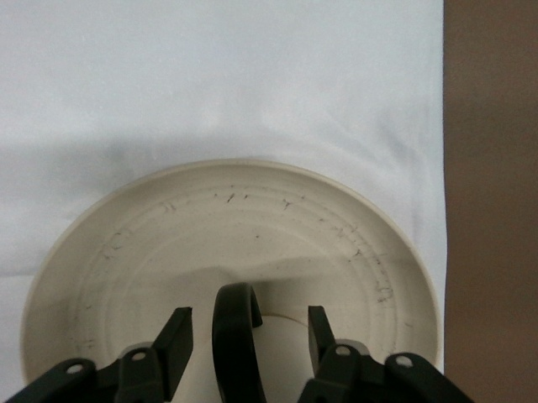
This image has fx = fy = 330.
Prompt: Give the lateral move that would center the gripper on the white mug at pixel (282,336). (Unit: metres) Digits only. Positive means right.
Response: 0.017

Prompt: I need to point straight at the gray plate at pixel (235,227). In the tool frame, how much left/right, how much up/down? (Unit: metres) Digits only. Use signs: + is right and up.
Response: -0.009, 0.043

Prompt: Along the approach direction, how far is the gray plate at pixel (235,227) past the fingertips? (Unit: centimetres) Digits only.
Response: 2.5

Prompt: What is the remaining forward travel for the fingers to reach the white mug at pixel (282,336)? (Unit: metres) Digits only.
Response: 0.010

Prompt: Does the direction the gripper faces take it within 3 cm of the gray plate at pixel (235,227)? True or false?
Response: False

